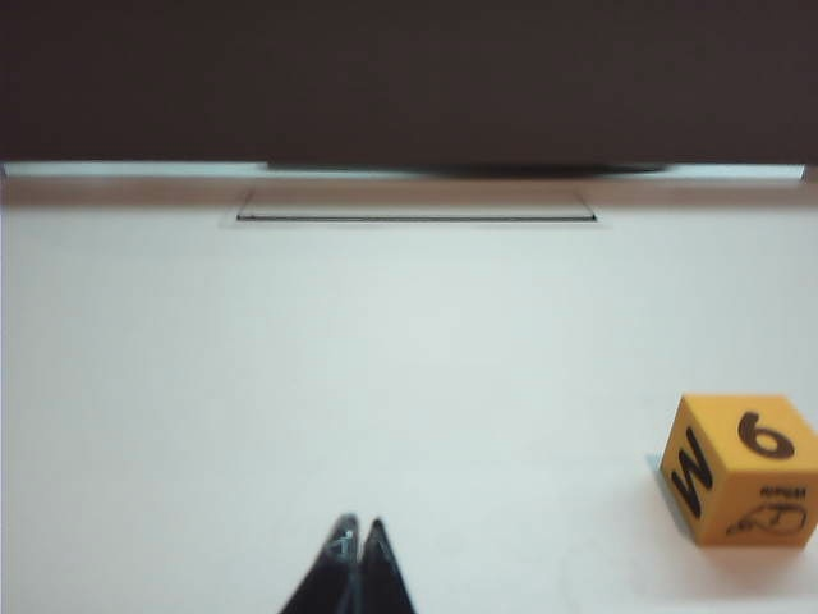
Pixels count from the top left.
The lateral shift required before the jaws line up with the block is 0.14 metres to the right.
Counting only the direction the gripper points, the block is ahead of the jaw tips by 0.12 metres.
